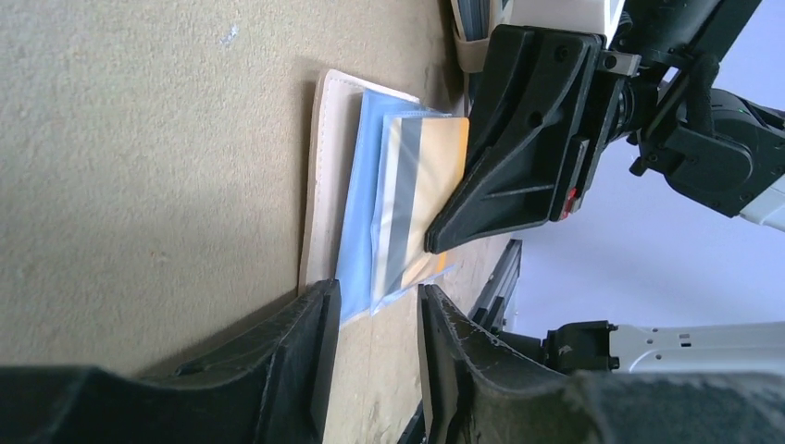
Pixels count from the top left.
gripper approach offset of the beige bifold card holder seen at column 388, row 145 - 5.1 cm.
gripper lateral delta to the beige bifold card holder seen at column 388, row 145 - Right by 0.4 cm.
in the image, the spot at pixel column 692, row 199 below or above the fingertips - Above.
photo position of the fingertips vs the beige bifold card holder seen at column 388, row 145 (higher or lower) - Lower.
